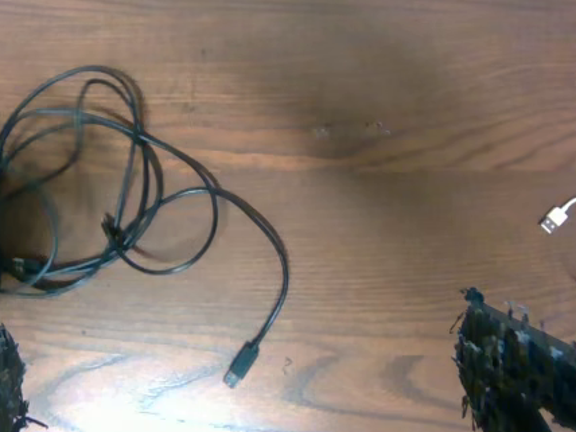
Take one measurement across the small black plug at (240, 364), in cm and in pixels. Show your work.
Real span: about 4.5 cm
Edge pixels: (227, 385), (255, 344)
Apparent span = sqrt((255 - 227)^2 + (385 - 344)^2) = 50 px
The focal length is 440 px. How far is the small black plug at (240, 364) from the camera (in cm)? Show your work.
Distance from the camera = focal length * real span / apparent span = 440 * 4.5 / 50 = 39.6 cm
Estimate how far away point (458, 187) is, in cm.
44.0
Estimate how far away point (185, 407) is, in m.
0.40
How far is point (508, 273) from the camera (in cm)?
41.8
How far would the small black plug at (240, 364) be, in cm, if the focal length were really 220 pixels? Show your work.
Distance from the camera = focal length * real span / apparent span = 220 * 4.5 / 50 = 19.8 cm
